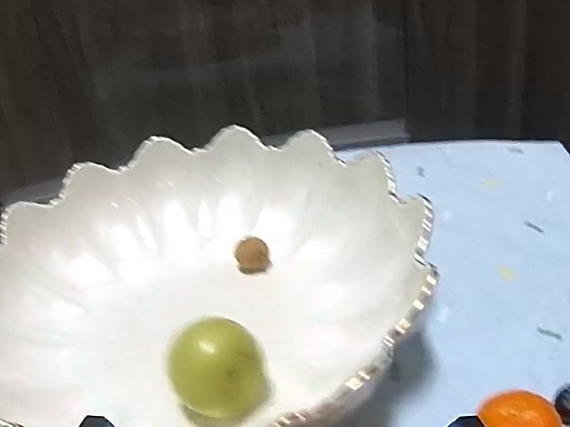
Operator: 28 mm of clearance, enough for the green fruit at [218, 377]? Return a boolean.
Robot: False
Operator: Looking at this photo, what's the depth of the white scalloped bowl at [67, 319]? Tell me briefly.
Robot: Roughly 326 mm from the viewpoint.
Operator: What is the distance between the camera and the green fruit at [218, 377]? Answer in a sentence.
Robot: The green fruit at [218, 377] sits about 236 mm away.
